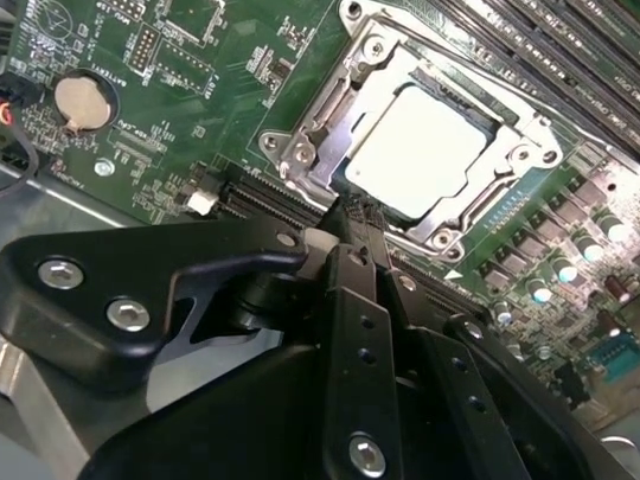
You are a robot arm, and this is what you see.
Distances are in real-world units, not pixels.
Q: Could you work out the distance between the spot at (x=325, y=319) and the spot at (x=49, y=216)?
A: 14 cm
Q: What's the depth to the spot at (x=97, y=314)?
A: 7 cm
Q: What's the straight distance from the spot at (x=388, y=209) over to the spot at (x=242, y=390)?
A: 13 cm
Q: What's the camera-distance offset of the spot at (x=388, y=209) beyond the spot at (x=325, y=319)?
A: 10 cm
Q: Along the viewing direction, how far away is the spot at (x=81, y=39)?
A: 17 cm
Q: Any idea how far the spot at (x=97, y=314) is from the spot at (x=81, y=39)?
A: 14 cm
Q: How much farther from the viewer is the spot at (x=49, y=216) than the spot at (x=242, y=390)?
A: 11 cm
